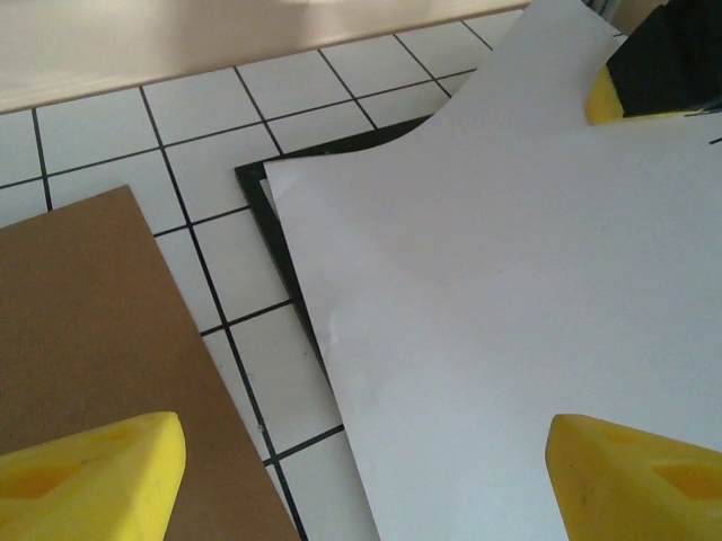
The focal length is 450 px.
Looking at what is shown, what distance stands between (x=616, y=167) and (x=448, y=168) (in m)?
0.173

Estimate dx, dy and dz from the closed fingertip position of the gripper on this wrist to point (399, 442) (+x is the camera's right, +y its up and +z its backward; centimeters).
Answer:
(2.5, -7.4, -19.0)

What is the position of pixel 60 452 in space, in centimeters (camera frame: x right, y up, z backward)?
(-4.9, -3.0, -7.3)

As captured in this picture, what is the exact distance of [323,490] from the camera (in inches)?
10.49

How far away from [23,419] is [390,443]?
230mm

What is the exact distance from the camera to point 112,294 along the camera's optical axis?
1.069ft

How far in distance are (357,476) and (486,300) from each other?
0.162 metres

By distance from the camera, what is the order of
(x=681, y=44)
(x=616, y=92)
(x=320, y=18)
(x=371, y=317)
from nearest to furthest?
(x=681, y=44) < (x=616, y=92) < (x=371, y=317) < (x=320, y=18)

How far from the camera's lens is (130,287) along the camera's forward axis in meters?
0.330

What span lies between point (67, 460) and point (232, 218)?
317 mm

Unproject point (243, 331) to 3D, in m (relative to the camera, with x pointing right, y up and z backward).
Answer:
(-0.083, -0.042, -0.318)

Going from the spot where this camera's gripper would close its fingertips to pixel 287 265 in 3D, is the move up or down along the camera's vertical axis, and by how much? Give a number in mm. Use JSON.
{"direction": "up", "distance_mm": 40}

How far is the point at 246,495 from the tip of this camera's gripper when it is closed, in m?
0.205

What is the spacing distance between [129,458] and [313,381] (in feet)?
0.765

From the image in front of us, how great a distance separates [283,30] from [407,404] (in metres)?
0.416

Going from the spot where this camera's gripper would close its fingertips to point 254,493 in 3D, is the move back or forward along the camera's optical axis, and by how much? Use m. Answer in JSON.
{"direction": "forward", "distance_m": 0.169}

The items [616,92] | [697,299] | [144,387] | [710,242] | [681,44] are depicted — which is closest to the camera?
[681,44]

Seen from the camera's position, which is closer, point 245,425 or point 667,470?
point 667,470

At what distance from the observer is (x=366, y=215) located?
1.259 ft

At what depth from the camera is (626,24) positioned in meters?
0.630

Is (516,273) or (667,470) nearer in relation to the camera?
(667,470)

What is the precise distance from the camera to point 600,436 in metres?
0.078

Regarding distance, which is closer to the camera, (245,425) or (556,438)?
(556,438)

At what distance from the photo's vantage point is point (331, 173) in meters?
0.407

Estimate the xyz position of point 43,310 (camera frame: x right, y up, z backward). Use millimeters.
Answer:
(-225, -27, -316)

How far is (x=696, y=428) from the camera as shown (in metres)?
0.301

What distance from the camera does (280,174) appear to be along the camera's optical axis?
1.306ft
